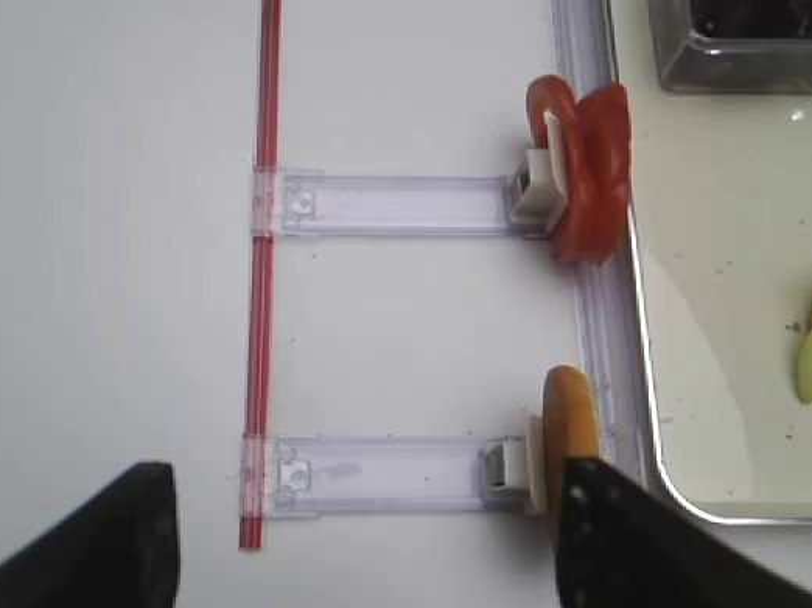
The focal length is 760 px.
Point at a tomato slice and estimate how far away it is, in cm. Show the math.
Location: (596, 125)
Opposite edges: (579, 103), (579, 260)
Size in the image = 260 - 103 = 157 px
Real size ≈ 7.4 cm
Distance from the camera = focal length * real size / size in the image = 760 * 7.4 / 157 = 35.8 cm
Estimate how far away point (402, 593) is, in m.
0.347
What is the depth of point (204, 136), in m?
0.408
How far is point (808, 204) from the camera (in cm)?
40.5
